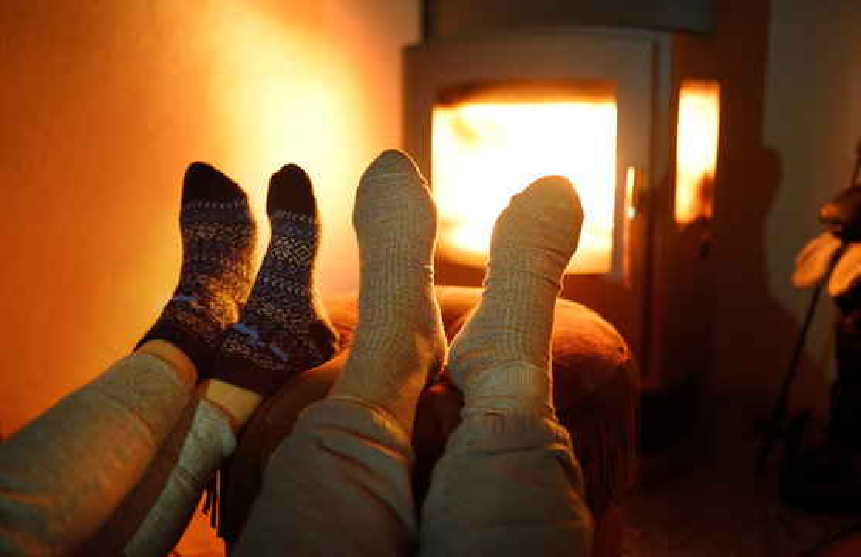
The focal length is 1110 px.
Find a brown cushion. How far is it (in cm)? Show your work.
Pixel: (438, 410)
Edge pixels: (243, 432), (639, 389)
Span in pixels = sqrt((639 - 243)**2 + (432 - 389)**2) = 398 px
Physical span ~ 42.1 cm
Depth = focal length * physical span / span in pixels = 1110 * 42.1 / 398 = 117.4 cm
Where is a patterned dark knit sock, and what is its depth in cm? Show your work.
Pixel: (280, 297)
Edge pixels: (262, 393), (302, 170)
Span in pixels = sqrt((302 - 262)**2 + (393 - 170)**2) = 227 px
Physical span ~ 25.0 cm
Depth = focal length * physical span / span in pixels = 1110 * 25.0 / 227 = 122.2 cm
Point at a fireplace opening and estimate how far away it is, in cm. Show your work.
Pixel: (523, 155)
Edge pixels: (432, 166), (615, 152)
Span in pixels = sqrt((615 - 432)**2 + (166 - 152)**2) = 184 px
Physical span ~ 28.5 cm
Depth = focal length * physical span / span in pixels = 1110 * 28.5 / 184 = 171.9 cm
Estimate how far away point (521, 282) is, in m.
1.151
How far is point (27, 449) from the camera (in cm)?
92.8
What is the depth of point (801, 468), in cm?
166.5
